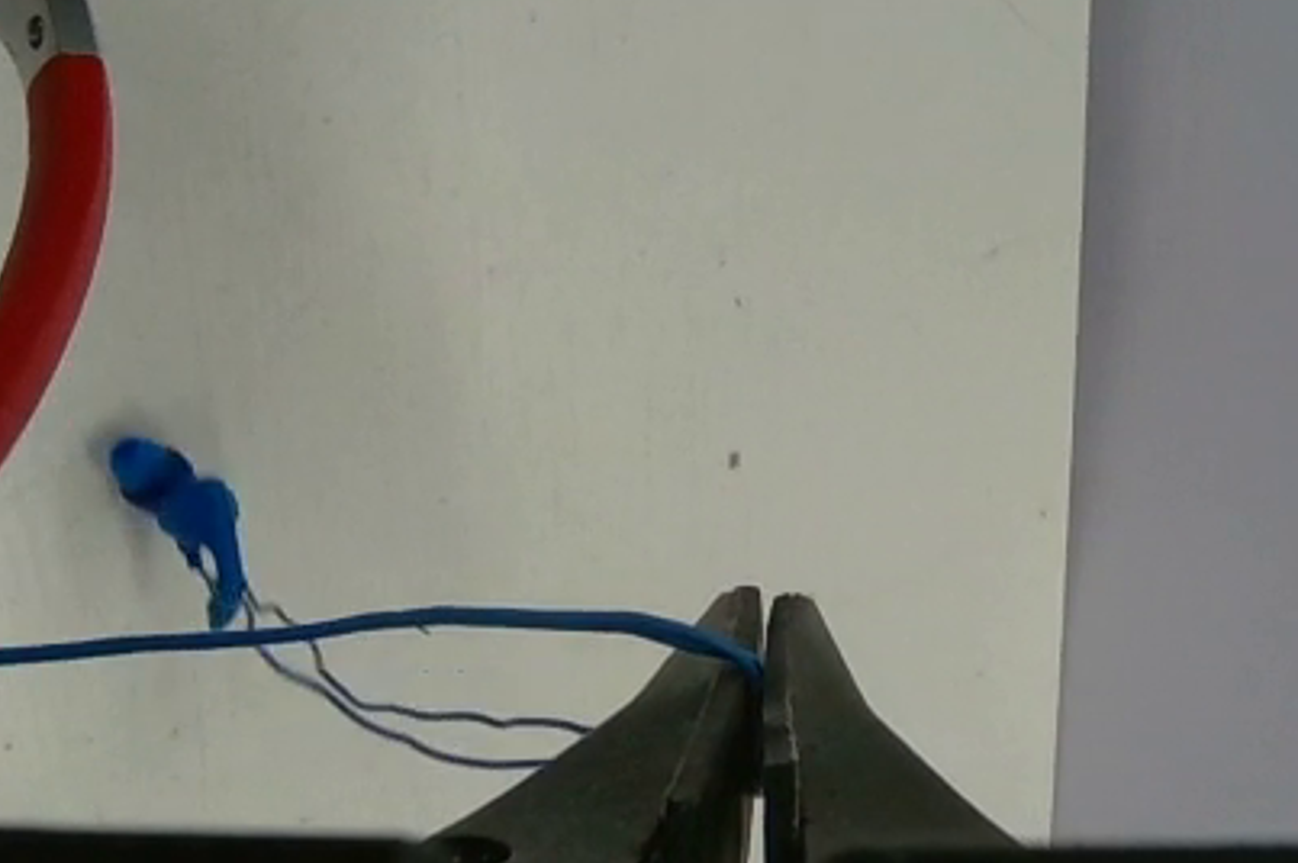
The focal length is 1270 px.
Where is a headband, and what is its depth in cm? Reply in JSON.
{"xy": [27, 304], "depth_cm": 14.1}
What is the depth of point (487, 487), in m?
0.374
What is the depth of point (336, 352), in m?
0.333
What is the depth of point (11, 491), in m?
0.284
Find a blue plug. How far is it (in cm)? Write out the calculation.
Position in the image: (175, 497)
Edges: (138, 436), (247, 596)
Apparent size = sqrt((247 - 138)**2 + (596 - 436)**2) = 194 px
True size ~ 4.9 cm
Distance from the camera = focal length * true size / apparent size = 1270 * 4.9 / 194 = 32.1 cm
